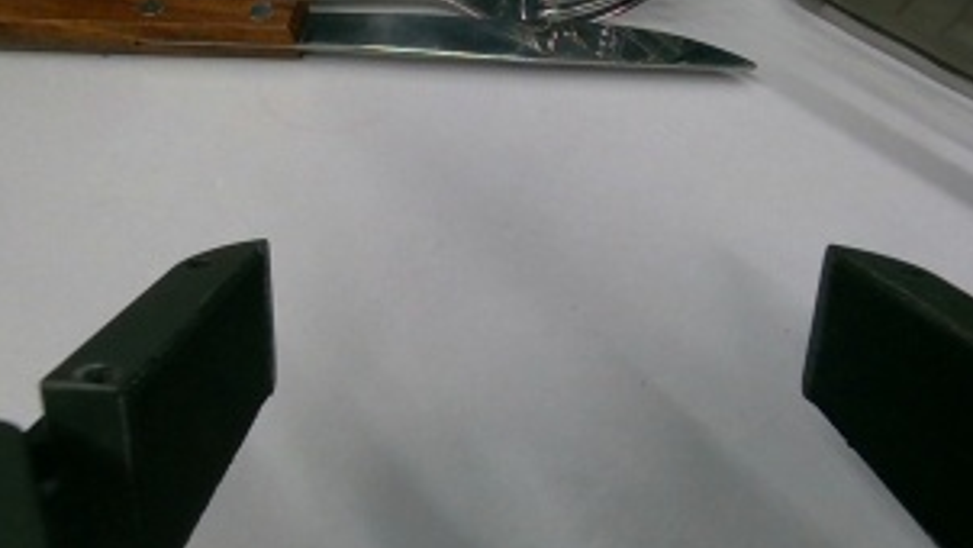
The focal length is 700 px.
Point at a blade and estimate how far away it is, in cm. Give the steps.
Position in the image: (410, 37)
Opposite edges: (308, 30), (730, 52)
Size in the image = √((730 − 308)² + (52 − 30)²) = 423 px
True size ≈ 10.0 cm
Depth = focal length × true size / size in the image = 700 × 10.0 / 423 = 16.5 cm
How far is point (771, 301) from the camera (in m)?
0.131
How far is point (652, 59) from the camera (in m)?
0.163
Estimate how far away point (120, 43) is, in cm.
16.8
